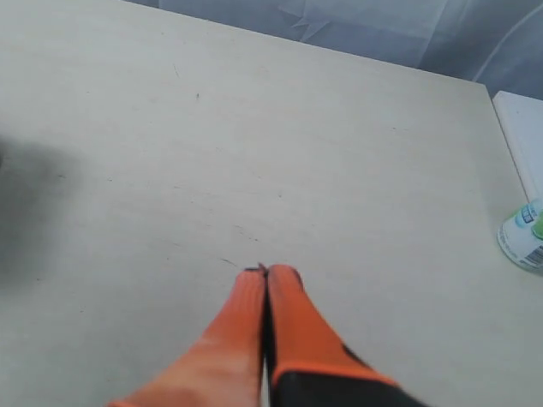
So which is further, the point at (302, 250) or the point at (25, 48)? Reply in plain English.
The point at (25, 48) is the more distant one.
